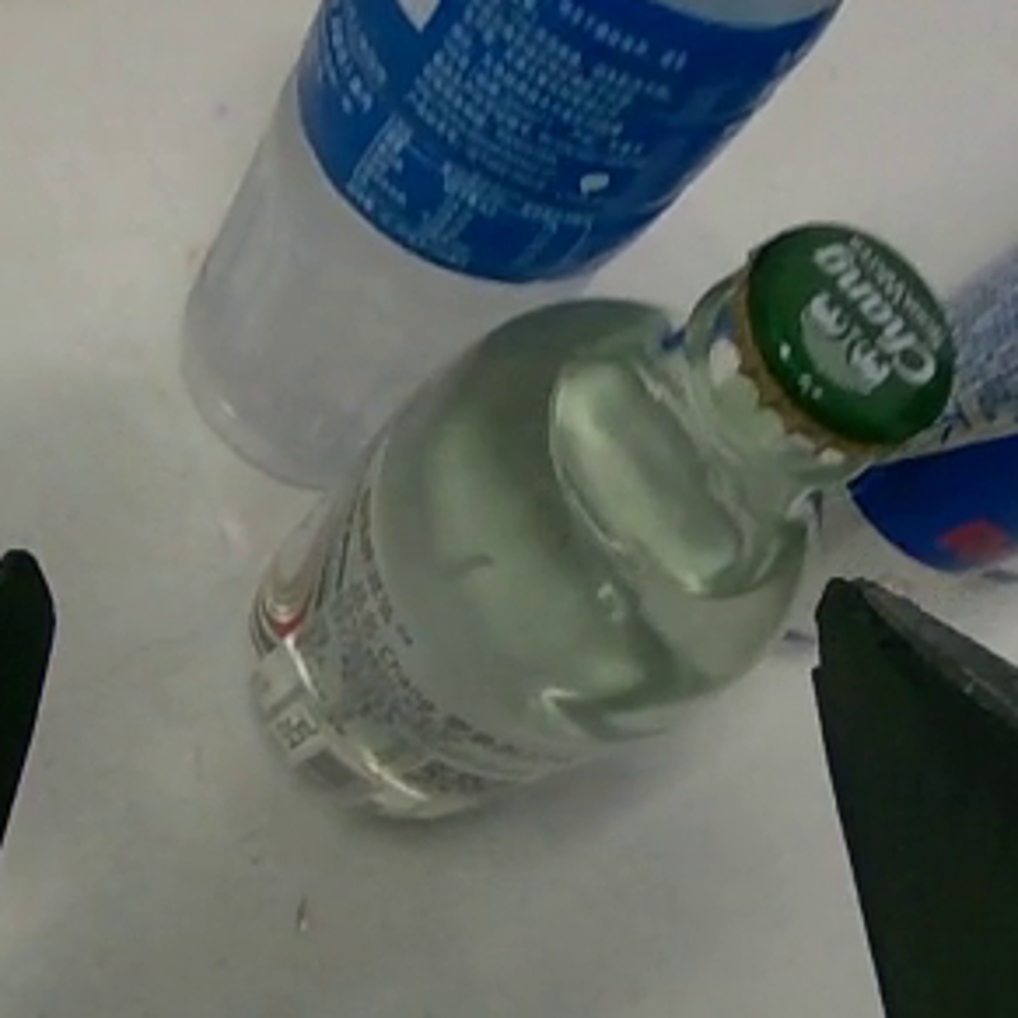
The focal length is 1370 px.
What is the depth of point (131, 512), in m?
0.28
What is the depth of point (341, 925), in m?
0.27
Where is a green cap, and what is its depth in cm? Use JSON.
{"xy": [841, 327], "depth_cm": 14.7}
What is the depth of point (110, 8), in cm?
32.8
